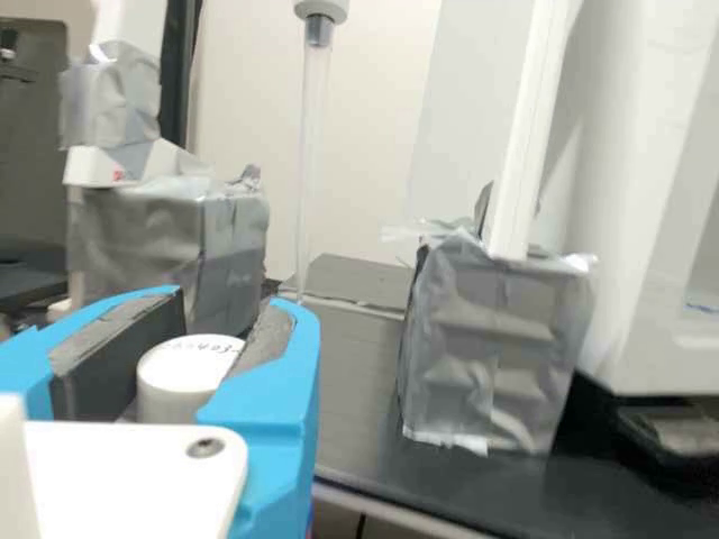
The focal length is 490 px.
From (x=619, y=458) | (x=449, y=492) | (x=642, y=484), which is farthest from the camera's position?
(x=619, y=458)

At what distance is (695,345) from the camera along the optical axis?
298 millimetres

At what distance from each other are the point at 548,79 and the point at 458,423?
0.657 feet

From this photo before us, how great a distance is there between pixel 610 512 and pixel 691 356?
11.2 cm

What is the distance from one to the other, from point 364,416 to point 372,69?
94.1 centimetres

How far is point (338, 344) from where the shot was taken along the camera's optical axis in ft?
1.384

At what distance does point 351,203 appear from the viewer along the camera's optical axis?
45.40 inches

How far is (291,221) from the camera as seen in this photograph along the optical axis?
1.195m

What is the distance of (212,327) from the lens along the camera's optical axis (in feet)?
1.157

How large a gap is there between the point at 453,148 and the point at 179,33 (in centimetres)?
87.7

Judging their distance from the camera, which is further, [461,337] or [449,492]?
[461,337]

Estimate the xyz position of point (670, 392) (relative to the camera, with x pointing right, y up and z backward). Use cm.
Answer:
(18.4, -7.5, -29.9)

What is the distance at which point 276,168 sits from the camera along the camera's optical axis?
1183 mm

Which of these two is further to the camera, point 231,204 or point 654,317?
point 231,204

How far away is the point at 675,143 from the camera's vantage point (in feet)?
0.888

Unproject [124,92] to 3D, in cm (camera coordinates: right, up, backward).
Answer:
(-15.6, 11.5, -32.1)

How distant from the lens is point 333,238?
1180 millimetres

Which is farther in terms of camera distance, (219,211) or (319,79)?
(219,211)

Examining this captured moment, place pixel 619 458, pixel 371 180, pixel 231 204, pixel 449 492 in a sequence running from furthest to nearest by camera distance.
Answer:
1. pixel 371 180
2. pixel 231 204
3. pixel 619 458
4. pixel 449 492

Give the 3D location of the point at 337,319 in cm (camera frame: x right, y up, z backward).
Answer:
(-2.6, -5.0, -48.5)

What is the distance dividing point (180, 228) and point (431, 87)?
1.119 feet

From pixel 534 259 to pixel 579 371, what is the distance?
0.292ft

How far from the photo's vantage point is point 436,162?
0.496m
